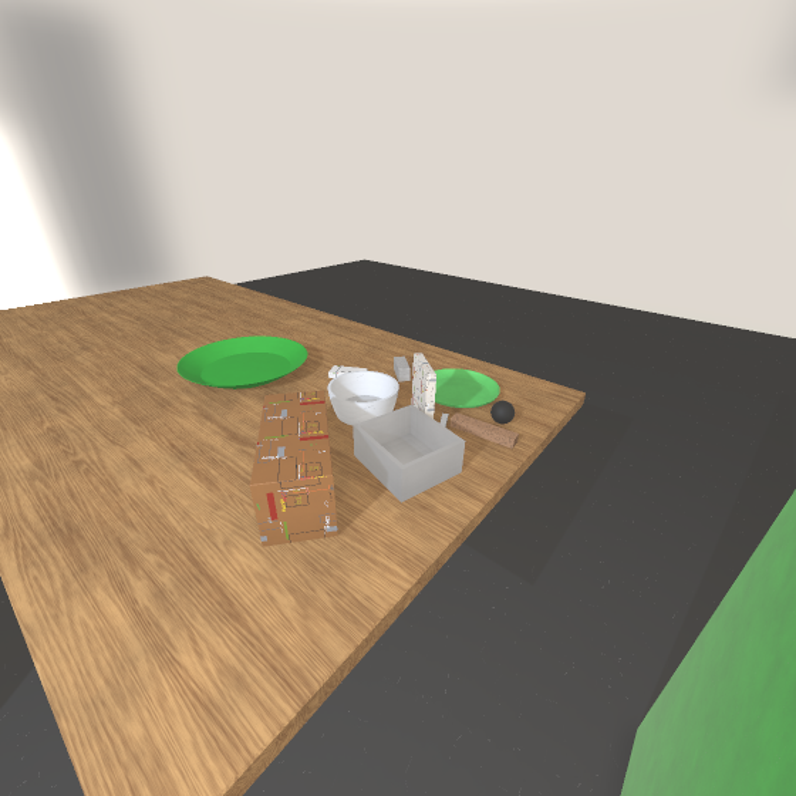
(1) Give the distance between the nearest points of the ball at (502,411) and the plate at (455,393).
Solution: 2.3 cm
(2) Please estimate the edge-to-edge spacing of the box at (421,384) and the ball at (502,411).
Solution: 10.9 cm
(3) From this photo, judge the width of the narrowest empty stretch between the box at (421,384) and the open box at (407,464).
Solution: 0.8 cm
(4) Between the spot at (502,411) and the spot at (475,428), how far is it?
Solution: 5.5 cm
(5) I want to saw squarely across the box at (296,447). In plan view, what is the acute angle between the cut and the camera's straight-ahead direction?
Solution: 78°
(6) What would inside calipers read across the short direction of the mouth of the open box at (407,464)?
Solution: 9.3 cm
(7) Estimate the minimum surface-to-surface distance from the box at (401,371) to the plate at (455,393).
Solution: 2.6 cm
